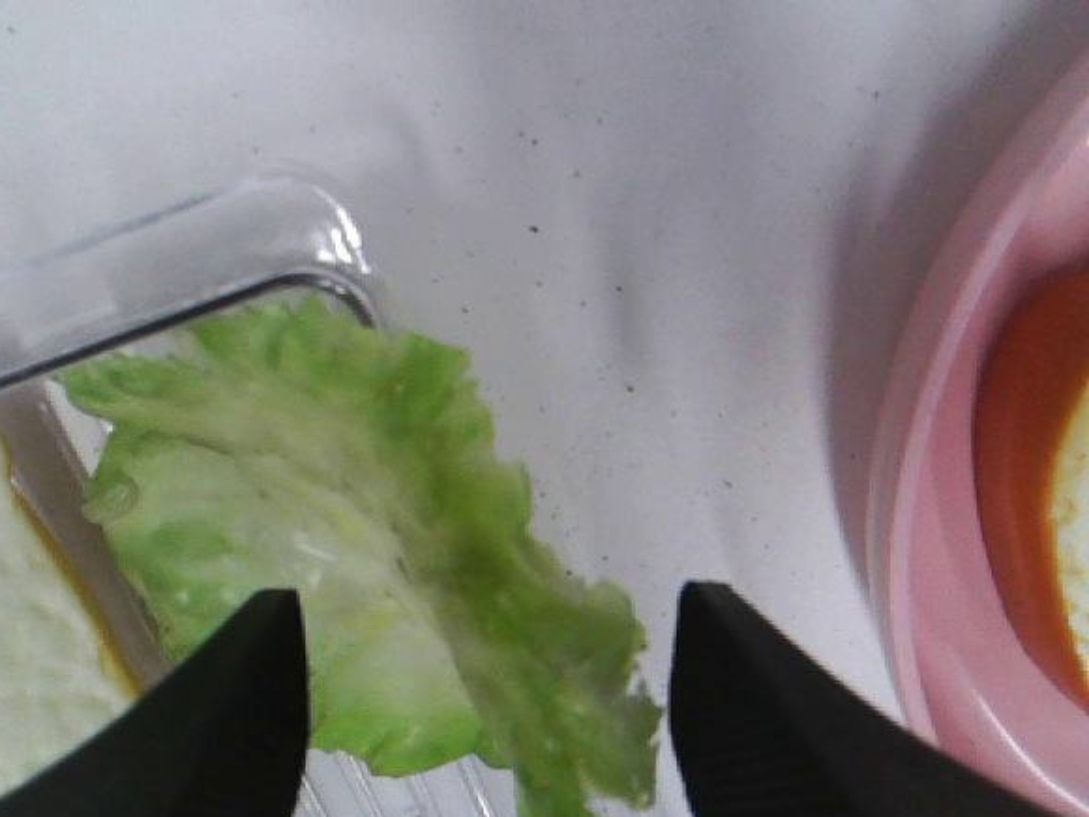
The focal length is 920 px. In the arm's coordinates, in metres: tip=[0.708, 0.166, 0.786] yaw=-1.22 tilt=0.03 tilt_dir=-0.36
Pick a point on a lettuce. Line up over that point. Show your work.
Lettuce: pixel (437, 594)
Spot straight below the gripper: (485, 651)
Offset right in the picture ≈ -0.006 m
Offset up in the picture ≈ 0.010 m
Picture right, in the arm's axes = (cos(yaw), sin(yaw)) = (cos(-1.22), sin(-1.22)) = (0.344, -0.939)
Picture up, in the arm's axes = (-sin(yaw), cos(yaw)) = (0.939, 0.344)
Move = offset right × picture right + offset up × picture up = -0.006 × (0.344, -0.939) + 0.010 × (0.939, 0.344) = (0.007, 0.009) m
Target = tip + move = (0.708, 0.166) + (0.007, 0.009) = (0.715, 0.175) m
Distance to move = √(0.007² + 0.009²) = 0.011 m
Lined up already (within 0.02 m)? 0.011 < 0.02, so yes
